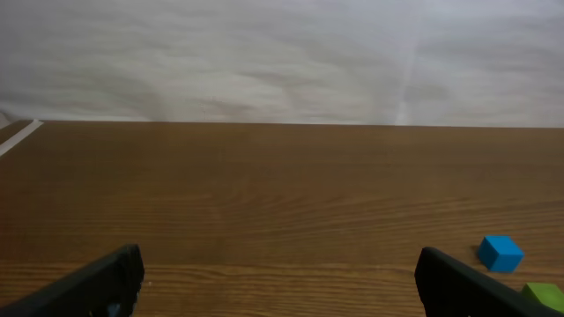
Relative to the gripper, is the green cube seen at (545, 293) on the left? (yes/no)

No

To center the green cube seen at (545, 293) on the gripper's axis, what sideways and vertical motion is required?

Move 230 mm right and 144 mm down.

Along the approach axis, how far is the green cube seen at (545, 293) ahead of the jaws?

Estimated 116 mm.

